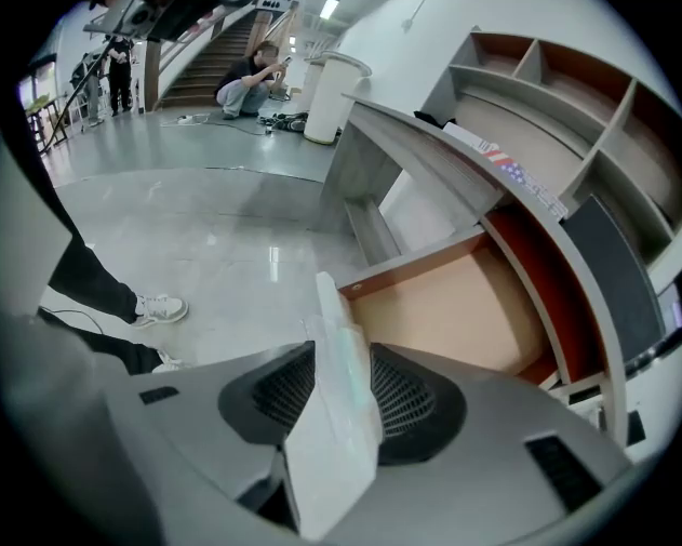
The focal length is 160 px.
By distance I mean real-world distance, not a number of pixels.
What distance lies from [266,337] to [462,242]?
673mm

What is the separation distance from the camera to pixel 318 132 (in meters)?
1.138

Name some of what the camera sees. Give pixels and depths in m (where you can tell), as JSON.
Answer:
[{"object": "open drawer", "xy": [454, 309], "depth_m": 0.184}, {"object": "thin pale packet", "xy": [332, 443]}]

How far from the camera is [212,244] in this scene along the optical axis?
0.687m

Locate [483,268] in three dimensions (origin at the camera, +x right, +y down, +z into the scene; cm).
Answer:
(19.9, -0.4, 18.5)

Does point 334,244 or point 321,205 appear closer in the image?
point 321,205

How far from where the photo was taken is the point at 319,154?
1043mm

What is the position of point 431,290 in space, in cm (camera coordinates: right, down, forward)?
(12.2, 2.4, 20.3)

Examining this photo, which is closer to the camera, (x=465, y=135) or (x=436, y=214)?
(x=465, y=135)

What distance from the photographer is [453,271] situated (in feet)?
0.656

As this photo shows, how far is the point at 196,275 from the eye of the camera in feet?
1.934

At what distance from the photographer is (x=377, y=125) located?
1.045 ft

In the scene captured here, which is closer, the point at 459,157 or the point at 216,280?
the point at 459,157

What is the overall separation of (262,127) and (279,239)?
46.95 inches

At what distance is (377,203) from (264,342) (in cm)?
89.0

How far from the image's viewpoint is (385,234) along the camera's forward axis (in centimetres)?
70.6

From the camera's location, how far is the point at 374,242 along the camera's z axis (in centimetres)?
69.3

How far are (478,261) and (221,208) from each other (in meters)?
1.091
